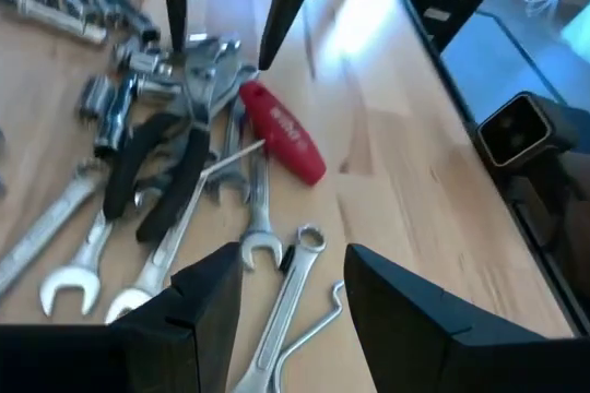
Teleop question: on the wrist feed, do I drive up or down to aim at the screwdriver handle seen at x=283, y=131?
up
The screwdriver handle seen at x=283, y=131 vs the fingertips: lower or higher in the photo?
higher
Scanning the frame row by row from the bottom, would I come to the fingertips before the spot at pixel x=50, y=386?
no
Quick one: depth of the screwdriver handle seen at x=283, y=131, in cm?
21.4
